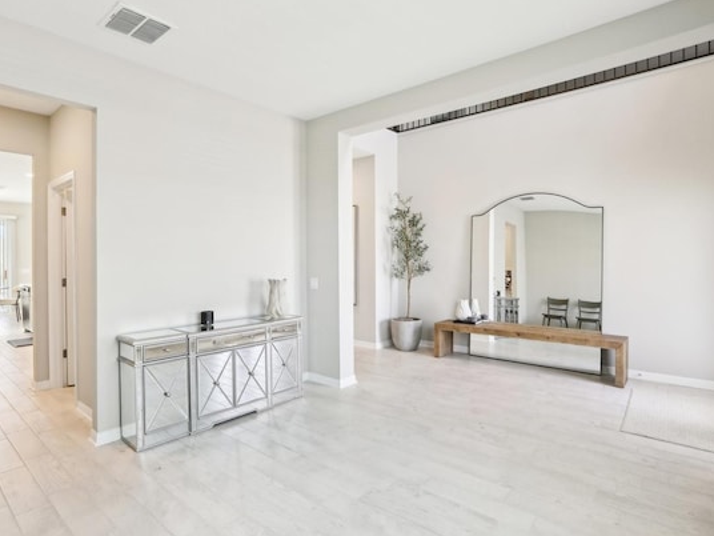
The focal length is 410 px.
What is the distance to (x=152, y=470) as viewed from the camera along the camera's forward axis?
9.06 feet

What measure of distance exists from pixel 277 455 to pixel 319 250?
2.38 meters

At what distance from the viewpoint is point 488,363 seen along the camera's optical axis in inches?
217

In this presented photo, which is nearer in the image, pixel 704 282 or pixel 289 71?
pixel 289 71

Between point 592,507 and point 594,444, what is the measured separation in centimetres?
91

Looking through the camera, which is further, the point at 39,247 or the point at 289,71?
the point at 39,247

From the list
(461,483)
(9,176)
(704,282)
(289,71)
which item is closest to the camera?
(461,483)

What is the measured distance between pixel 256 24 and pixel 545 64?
2123 mm

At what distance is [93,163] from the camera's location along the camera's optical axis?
321 centimetres

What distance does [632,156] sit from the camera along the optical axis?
15.5 feet

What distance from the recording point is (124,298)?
3319mm

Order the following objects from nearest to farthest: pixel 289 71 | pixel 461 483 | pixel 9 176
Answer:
pixel 461 483 < pixel 289 71 < pixel 9 176

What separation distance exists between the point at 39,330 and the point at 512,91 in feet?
17.3

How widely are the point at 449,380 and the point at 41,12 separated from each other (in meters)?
4.74

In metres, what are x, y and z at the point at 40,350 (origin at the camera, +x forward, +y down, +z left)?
(4.47, 0.88, 3.40)

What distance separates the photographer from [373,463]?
9.30 ft

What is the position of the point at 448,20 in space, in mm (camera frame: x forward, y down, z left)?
(2779, -1672, -620)

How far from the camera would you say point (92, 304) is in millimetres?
3307

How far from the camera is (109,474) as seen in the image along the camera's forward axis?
8.91ft

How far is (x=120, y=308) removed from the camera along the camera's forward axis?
130 inches

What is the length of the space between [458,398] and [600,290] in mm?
2353

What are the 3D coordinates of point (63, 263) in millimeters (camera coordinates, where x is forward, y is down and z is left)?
(4531, -51, 3208)

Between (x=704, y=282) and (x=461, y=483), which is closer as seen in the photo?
(x=461, y=483)
